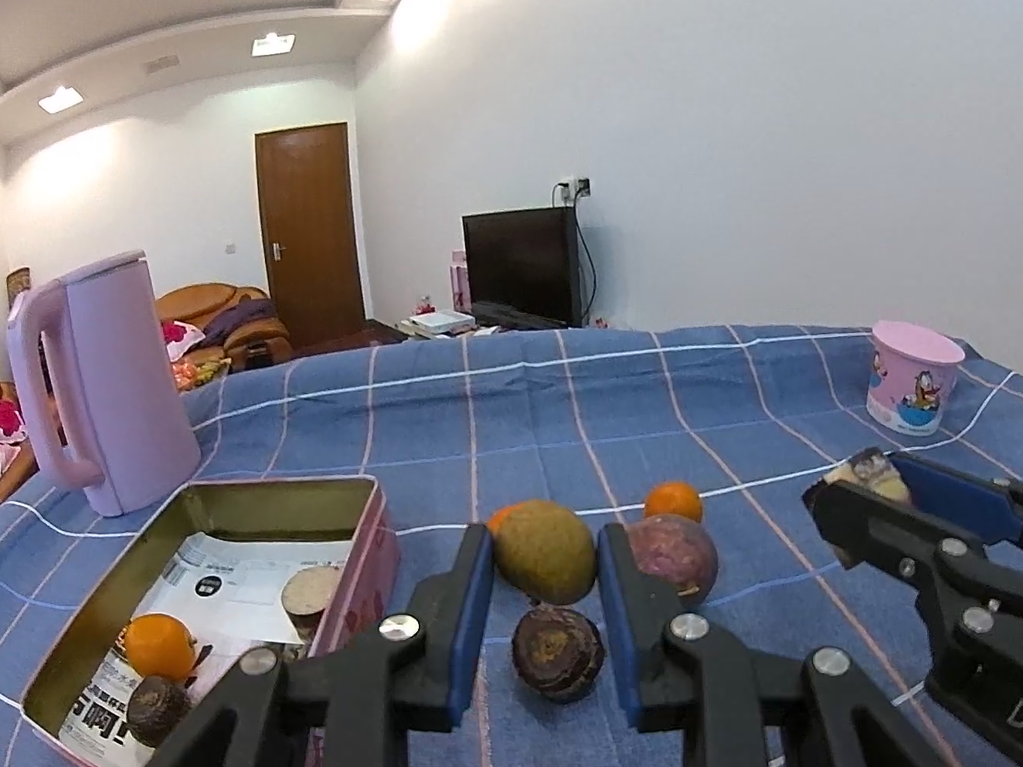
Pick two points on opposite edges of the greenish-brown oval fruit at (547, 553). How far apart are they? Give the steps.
True size ~ 2.4 cm
Opposite edges: (527, 593), (569, 510)
Size in the image = sqrt((569 - 527)**2 + (593 - 510)**2) = 93 px
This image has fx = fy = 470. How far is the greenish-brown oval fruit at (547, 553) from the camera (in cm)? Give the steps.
Distance from the camera = focal length * true size / size in the image = 470 * 2.4 / 93 = 12.1 cm
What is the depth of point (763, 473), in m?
0.311
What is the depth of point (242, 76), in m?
2.675
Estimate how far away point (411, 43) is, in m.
2.318
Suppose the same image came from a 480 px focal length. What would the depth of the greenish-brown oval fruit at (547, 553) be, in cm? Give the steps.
Distance from the camera = focal length * true size / size in the image = 480 * 2.4 / 93 = 12.4 cm
